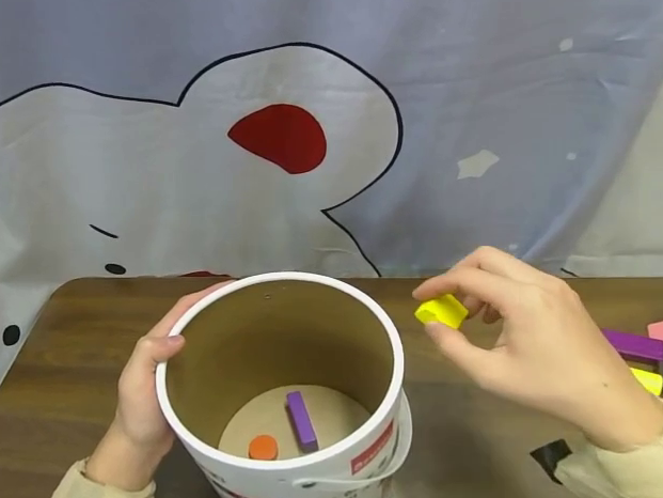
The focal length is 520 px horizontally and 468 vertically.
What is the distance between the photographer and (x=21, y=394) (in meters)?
0.576

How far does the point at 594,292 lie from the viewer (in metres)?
0.699

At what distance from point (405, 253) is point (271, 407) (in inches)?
10.54

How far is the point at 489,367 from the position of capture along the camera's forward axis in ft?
1.145

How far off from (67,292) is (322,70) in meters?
0.518

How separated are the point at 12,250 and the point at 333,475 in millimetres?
517

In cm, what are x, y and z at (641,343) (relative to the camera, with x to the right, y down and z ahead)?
(32.5, 11.2, 61.7)

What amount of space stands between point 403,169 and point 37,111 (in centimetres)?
38.7

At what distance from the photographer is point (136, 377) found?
35.8 centimetres

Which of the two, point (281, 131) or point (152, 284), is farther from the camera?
point (152, 284)

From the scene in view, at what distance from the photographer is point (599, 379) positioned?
1.092 feet

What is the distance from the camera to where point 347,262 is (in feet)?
2.247

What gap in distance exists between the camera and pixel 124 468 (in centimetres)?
36.5

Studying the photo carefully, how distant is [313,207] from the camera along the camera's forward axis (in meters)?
0.613

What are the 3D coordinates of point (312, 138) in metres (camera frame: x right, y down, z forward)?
(-0.020, -0.125, 0.537)

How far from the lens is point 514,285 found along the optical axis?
1.156 feet

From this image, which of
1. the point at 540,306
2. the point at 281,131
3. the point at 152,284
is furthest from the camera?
the point at 152,284

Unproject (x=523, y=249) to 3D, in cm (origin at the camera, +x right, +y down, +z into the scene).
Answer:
(22.5, 0.0, 67.1)

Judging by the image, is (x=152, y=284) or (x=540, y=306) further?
(x=152, y=284)

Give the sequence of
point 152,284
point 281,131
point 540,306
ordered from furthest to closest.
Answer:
point 152,284, point 281,131, point 540,306

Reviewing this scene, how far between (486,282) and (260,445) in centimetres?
29.1

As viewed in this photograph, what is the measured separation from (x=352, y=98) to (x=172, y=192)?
24.9 cm
